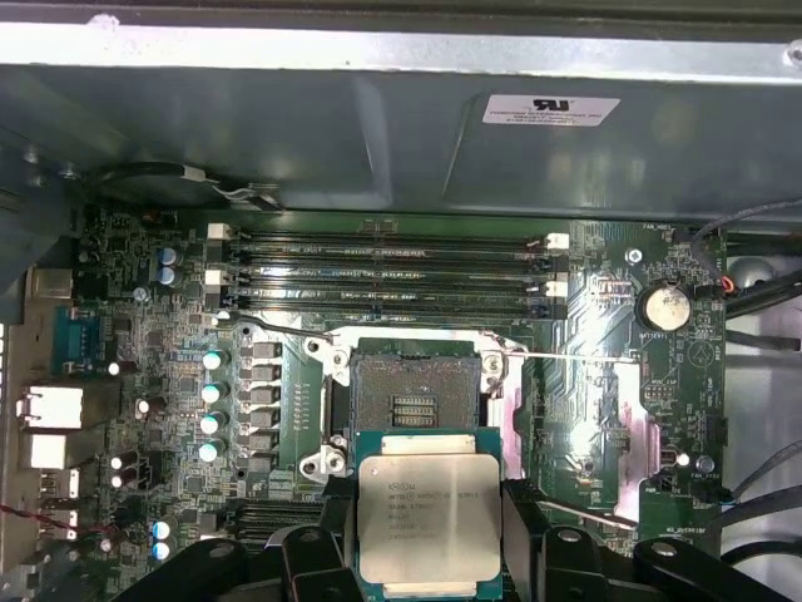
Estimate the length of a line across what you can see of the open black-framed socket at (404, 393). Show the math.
True size: about 5.8 cm
Edges: (351, 393), (479, 393)
Size in pixels = 479 - 351 = 128 px
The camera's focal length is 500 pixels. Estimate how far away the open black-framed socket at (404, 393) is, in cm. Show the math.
Distance = focal length * true size / size in pixels = 500 * 5.8 / 128 = 22.7 cm
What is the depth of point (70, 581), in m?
0.225
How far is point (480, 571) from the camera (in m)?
0.144
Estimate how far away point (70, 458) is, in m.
0.210
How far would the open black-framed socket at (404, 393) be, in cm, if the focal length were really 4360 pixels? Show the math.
Distance = focal length * true size / size in pixels = 4360 * 5.8 / 128 = 197.6 cm
